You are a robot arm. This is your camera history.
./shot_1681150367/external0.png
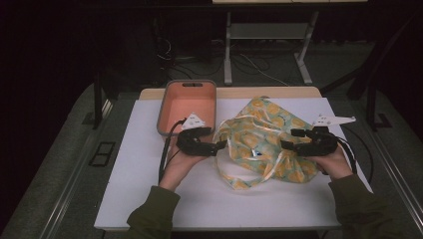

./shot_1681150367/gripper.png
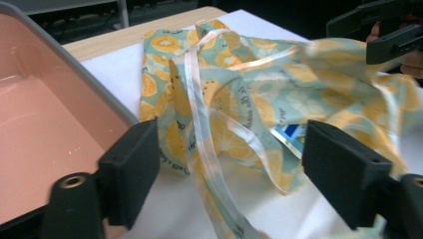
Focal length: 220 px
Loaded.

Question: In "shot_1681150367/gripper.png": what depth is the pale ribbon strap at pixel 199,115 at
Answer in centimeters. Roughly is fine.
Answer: 10 cm

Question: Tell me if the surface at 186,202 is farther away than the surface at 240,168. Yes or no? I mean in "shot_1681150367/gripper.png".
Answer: no

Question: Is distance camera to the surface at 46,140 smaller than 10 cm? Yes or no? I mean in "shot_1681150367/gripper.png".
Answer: no

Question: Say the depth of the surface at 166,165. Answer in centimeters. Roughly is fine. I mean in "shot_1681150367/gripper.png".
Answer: 20 cm

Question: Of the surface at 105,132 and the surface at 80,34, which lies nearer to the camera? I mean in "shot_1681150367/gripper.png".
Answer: the surface at 105,132

